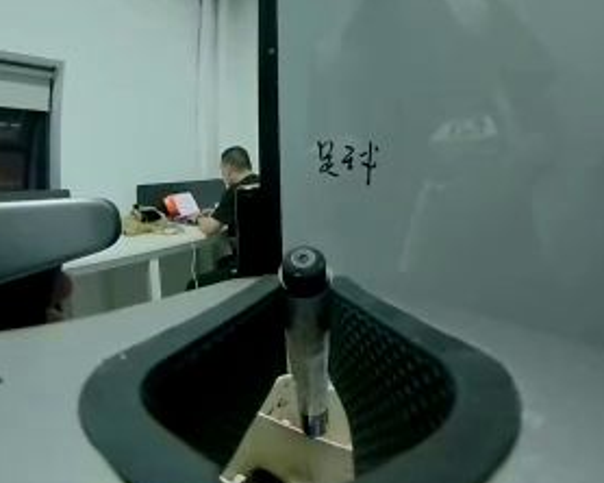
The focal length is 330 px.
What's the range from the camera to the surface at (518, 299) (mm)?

Approx. 201 mm.

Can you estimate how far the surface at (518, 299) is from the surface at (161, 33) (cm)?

Approx. 272.5 cm.

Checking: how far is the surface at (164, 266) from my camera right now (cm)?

Approx. 231.3 cm.

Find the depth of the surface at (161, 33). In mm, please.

Approx. 2052 mm.

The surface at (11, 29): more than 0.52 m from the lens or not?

Yes.

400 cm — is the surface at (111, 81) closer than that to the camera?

Yes.

